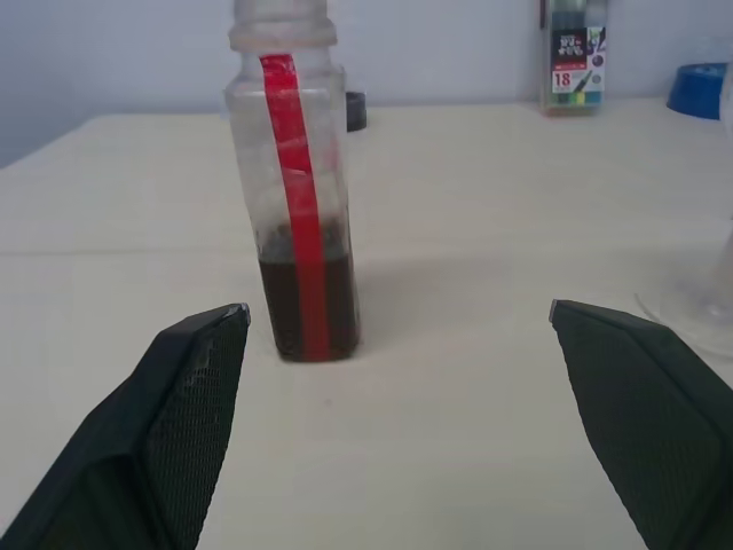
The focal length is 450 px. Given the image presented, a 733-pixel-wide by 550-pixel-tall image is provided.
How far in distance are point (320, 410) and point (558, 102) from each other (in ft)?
1.670

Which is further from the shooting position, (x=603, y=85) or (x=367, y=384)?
(x=603, y=85)

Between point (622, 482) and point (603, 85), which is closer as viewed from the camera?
point (622, 482)

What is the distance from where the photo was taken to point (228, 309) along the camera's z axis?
3.65 inches

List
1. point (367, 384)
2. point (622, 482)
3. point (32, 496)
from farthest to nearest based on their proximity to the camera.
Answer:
point (367, 384) > point (622, 482) > point (32, 496)

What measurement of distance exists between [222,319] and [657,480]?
3.08 inches

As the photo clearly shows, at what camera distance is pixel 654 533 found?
0.068m

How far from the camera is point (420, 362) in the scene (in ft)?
0.753

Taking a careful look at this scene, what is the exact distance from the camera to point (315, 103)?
0.169 m

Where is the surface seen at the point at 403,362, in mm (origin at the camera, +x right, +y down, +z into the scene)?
(18, 44, 230)

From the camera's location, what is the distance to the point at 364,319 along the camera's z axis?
259 millimetres

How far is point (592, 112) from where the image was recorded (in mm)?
573

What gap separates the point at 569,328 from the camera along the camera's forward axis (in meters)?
0.096

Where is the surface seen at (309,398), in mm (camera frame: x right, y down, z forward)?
(-28, 58, 215)

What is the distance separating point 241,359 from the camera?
0.096 metres

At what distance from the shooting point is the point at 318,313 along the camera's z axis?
0.217 m

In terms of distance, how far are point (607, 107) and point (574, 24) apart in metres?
0.119

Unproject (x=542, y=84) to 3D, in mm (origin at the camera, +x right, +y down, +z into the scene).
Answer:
(219, -242, 565)

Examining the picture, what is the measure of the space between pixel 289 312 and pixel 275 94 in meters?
0.098

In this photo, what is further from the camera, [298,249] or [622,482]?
[298,249]

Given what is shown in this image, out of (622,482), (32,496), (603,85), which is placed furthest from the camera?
(603,85)

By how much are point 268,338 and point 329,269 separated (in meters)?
0.070
